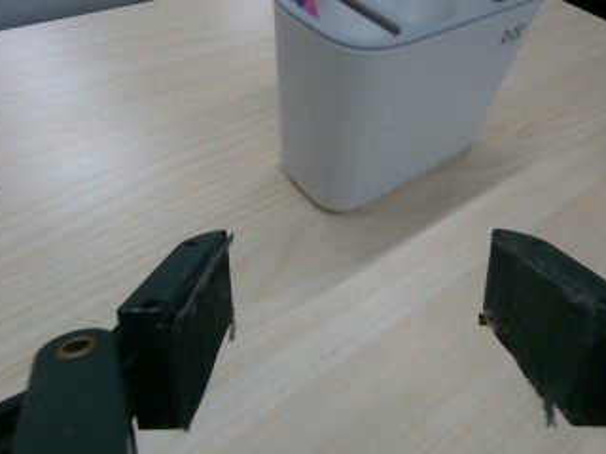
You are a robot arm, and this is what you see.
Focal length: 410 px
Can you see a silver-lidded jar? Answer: no
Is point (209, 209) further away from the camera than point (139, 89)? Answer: no
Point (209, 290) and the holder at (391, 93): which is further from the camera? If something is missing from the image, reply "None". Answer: the holder at (391, 93)
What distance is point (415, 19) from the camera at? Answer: 26.5 centimeters
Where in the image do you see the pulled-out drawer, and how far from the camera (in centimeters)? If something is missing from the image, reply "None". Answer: None
